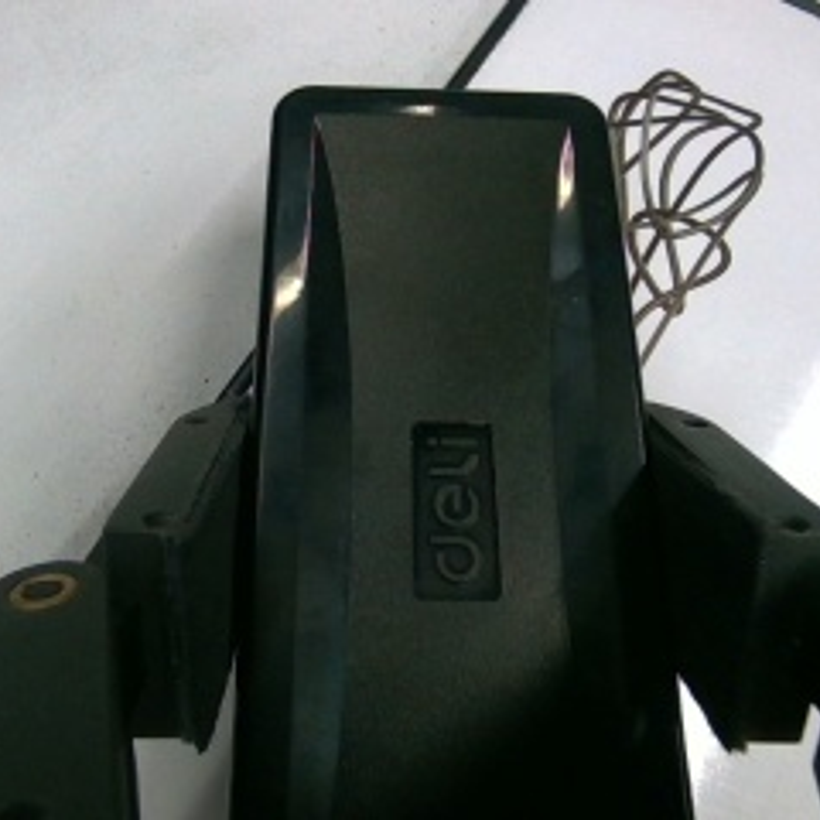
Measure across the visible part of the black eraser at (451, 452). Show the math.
Real span ≈ 4.3 cm
Opposite edges: (257, 452), (640, 452)
Span in pixels = 640 - 257 = 383 px
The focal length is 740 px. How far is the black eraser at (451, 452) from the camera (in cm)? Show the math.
Depth = focal length × real span / span in pixels = 740 × 4.3 / 383 = 8.3 cm
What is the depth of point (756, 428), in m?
0.127
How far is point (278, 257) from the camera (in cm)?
9.1
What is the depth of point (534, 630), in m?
0.077
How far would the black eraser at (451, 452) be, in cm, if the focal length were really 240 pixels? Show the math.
Depth = focal length × real span / span in pixels = 240 × 4.3 / 383 = 2.7 cm
